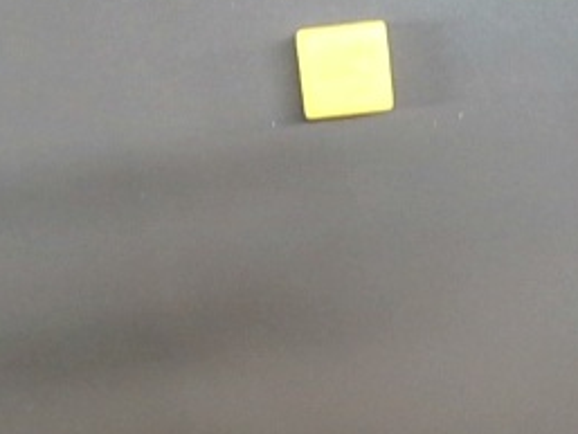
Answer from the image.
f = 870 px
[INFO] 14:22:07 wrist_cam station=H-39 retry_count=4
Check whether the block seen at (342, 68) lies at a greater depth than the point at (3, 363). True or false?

False

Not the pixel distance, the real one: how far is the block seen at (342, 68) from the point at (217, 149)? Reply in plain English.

The point at (217, 149) lies at a distance from the block seen at (342, 68) of about 10.0 cm.

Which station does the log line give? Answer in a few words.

Station H-39

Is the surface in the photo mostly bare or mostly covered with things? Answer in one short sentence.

The surface is mostly bare.

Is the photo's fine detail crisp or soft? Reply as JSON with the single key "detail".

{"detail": "soft"}

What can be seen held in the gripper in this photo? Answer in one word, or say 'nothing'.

Nothing

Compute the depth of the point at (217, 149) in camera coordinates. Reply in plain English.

The point at (217, 149) appears at a camera distance of 54.0 cm.

